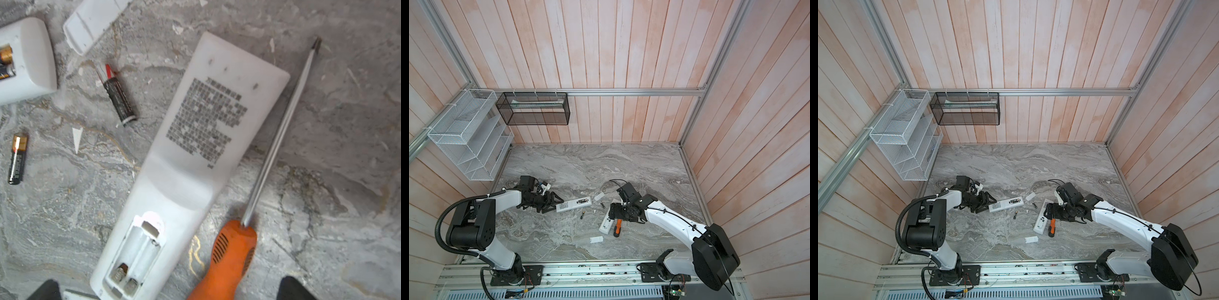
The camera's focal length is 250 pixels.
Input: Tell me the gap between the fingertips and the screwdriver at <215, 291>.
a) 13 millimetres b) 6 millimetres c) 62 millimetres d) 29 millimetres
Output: c
